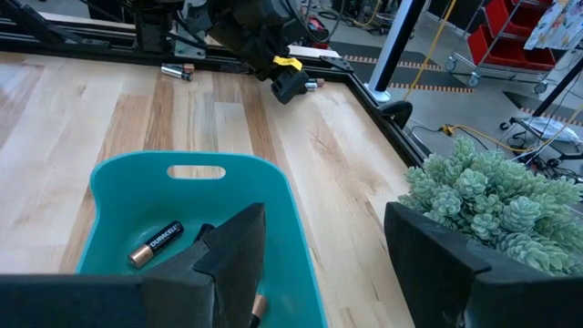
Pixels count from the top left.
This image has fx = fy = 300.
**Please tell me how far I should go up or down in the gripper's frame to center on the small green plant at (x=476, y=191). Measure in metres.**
down 0.038 metres

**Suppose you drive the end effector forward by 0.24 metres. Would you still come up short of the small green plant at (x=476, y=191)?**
no

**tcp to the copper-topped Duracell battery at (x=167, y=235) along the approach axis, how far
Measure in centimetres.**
~11.9 centimetres

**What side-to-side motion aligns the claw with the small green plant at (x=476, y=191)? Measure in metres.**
right 0.122 metres

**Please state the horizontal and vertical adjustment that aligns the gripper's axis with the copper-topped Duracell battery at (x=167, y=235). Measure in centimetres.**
left 12.2 centimetres and down 9.0 centimetres

